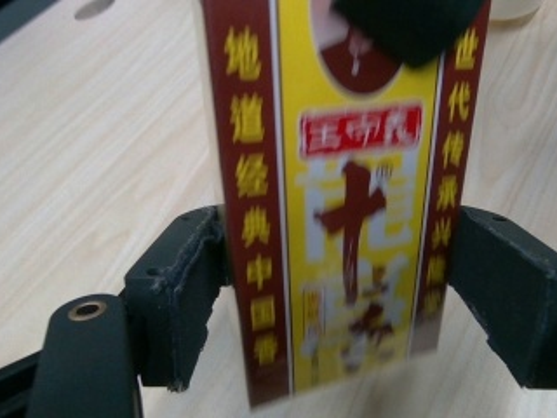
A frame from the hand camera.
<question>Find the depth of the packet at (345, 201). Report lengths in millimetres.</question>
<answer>Approximately 77 mm.</answer>
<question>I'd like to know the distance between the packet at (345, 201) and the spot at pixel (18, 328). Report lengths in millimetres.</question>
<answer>Roughly 208 mm in a straight line.</answer>
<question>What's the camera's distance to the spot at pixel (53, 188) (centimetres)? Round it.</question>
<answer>Around 27 cm.</answer>
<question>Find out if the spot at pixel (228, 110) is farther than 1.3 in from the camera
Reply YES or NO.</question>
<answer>YES</answer>
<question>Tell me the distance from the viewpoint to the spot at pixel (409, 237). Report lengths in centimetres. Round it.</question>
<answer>Its depth is about 8 cm.</answer>
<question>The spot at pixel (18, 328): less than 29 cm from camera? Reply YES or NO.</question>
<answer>YES</answer>
